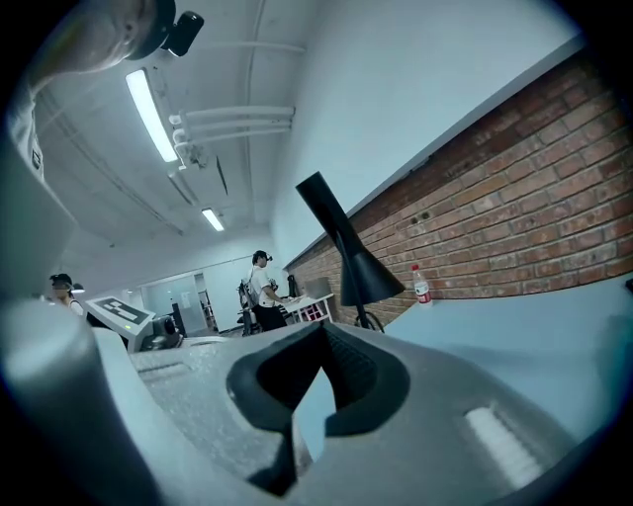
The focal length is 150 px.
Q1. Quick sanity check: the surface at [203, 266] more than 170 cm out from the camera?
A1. yes

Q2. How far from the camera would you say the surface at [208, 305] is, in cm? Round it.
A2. Approximately 407 cm.

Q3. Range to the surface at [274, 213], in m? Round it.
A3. 3.40 m.

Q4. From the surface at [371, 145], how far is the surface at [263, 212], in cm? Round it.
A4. It's about 401 cm.

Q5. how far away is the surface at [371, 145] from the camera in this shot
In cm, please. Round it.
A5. Maybe 66 cm.

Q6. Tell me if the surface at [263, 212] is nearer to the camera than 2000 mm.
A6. no

